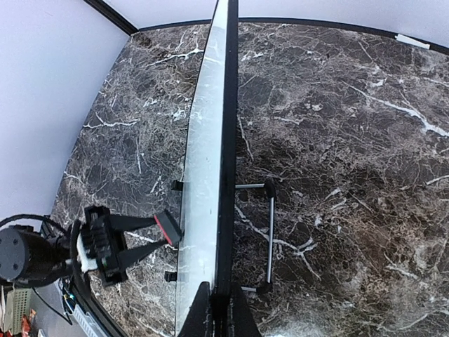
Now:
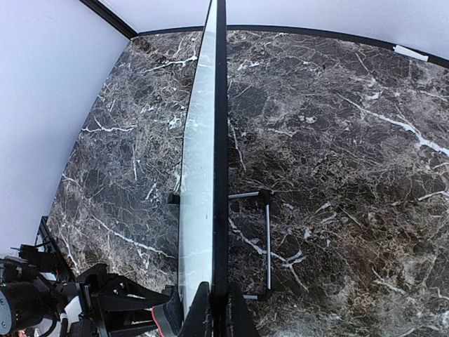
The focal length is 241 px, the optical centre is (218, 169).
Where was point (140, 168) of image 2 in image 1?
[144, 162]
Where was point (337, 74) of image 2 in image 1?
[341, 62]
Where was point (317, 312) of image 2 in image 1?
[330, 301]
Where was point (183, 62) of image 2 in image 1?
[186, 55]
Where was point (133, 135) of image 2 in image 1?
[136, 128]
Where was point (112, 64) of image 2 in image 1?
[113, 60]
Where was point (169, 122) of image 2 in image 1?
[173, 114]
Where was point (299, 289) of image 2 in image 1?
[312, 278]
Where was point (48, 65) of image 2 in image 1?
[49, 62]
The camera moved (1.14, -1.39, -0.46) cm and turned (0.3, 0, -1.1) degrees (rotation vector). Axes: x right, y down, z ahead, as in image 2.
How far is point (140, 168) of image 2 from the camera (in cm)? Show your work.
Same point in image 1: (144, 162)
Lens distortion: small
With the camera's turn undone = (144, 162) rotated by (-0.3, 0, 1.1) degrees = (144, 162)
Parallax in y = 162 - 168 = -6 px, too small to triangulate
Depth by eye: about 48.2 cm
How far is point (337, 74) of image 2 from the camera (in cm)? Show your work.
Same point in image 1: (341, 62)
Lens distortion: too large to triangulate
Depth by eye: about 33.0 cm
